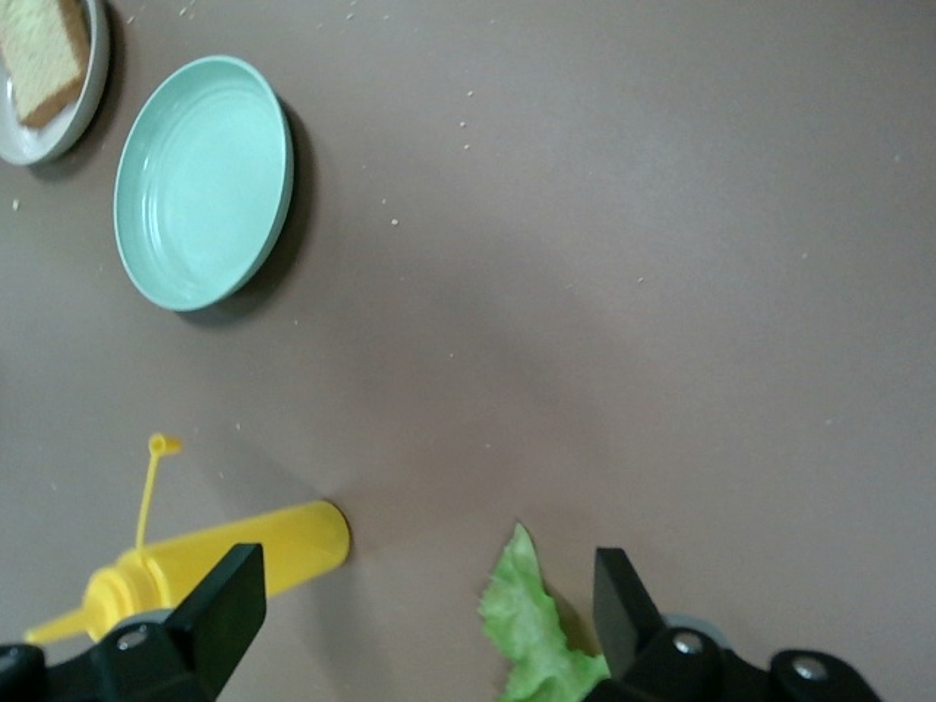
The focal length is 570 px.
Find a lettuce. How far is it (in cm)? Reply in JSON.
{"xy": [518, 613], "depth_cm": 32.0}
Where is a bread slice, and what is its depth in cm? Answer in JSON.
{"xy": [44, 32], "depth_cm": 54.5}
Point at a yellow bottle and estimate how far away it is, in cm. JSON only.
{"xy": [307, 540], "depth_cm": 35.4}
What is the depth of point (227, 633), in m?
0.127
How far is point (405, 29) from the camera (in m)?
0.387
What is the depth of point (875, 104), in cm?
26.3
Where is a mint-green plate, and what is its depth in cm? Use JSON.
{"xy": [202, 190], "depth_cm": 46.6}
